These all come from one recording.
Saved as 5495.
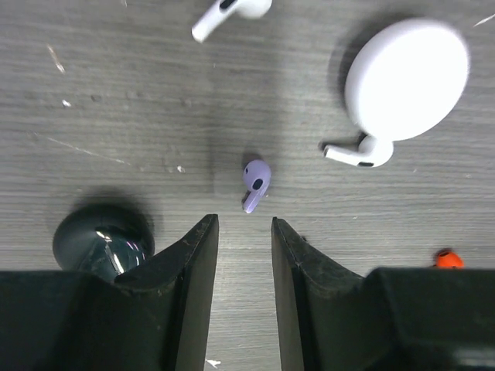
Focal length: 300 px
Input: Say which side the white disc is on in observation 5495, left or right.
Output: Right
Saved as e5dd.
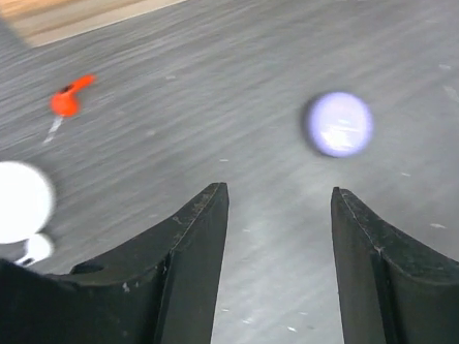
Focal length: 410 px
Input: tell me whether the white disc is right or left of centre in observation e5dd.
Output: Left
